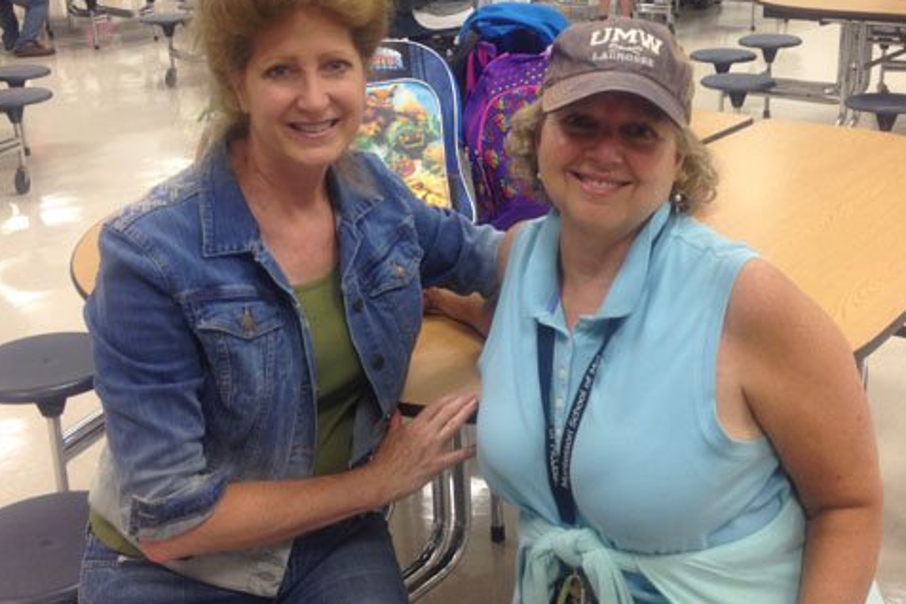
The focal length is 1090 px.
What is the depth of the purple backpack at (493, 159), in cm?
230.9
